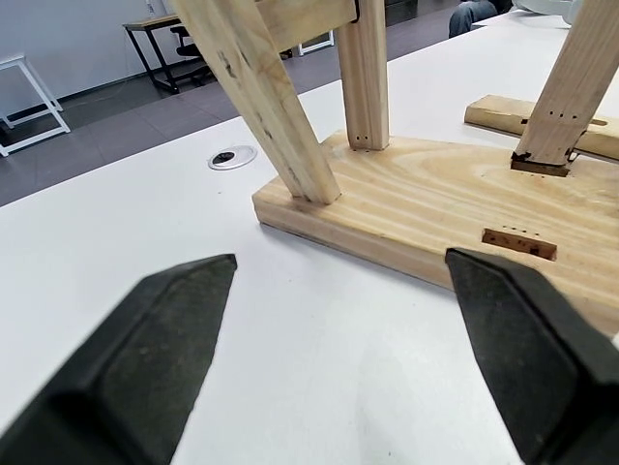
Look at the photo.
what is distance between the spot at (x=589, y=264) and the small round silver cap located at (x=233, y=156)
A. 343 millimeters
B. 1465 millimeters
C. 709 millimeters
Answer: A
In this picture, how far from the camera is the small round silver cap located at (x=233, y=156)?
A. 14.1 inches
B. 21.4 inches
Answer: A
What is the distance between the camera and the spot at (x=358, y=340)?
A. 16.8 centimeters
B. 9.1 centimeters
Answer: A
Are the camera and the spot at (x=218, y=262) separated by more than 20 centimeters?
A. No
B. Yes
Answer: A
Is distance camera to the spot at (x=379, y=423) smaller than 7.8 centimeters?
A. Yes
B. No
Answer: B
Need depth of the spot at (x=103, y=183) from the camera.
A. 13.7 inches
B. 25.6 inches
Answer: A
